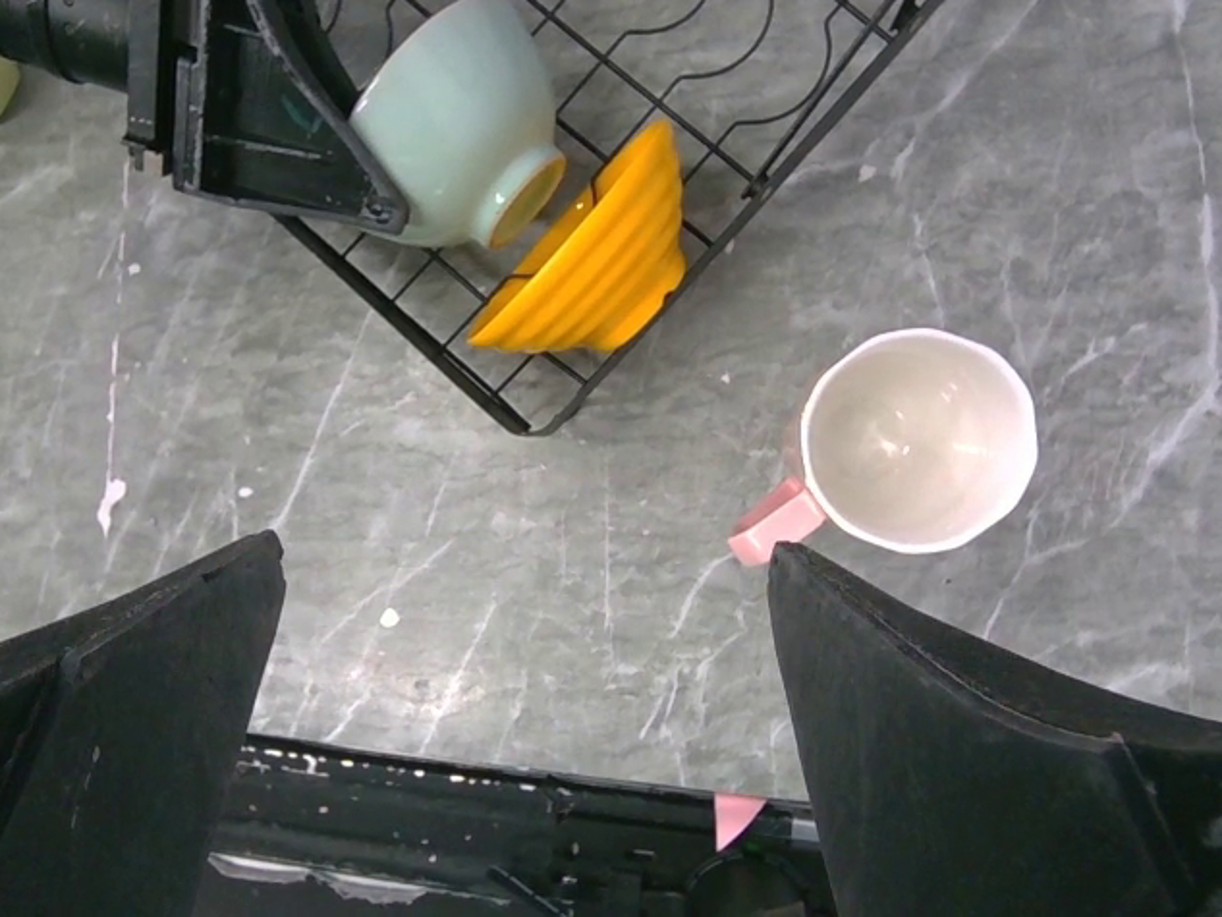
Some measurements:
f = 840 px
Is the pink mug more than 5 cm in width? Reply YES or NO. YES.
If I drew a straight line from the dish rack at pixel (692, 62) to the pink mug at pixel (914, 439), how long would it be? About 22 cm.
